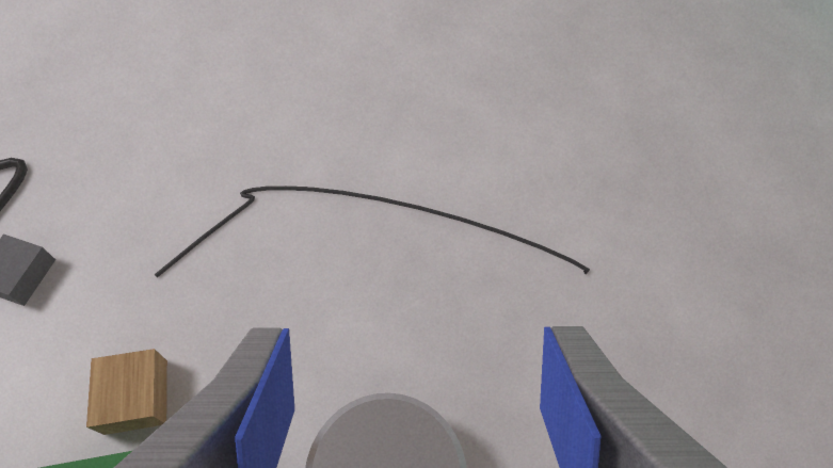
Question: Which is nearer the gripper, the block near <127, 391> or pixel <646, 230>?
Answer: The block near <127, 391>.

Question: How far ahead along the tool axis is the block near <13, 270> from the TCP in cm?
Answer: 21.9 cm.

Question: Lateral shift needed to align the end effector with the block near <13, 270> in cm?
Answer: Left 24.8 cm.

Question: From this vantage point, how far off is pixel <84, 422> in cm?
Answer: 35.6 cm.

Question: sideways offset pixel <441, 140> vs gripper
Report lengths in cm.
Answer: Right 2.0 cm.

